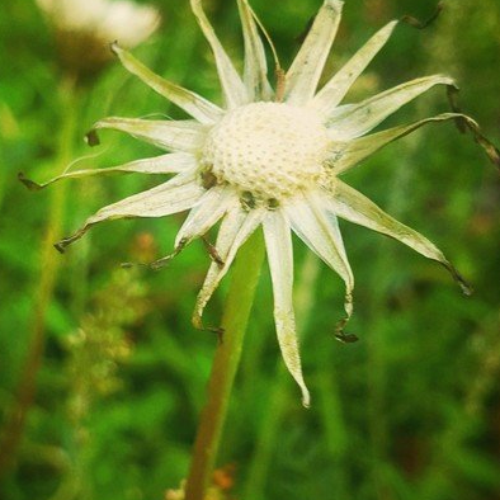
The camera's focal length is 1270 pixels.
the flower petal at (283, 293) span: 18 millimeters
the white flower head at (272, 155) measured width: 40 millimeters
the thin stalk at (37, 325) or the white flower head at (272, 155) farther away: the thin stalk
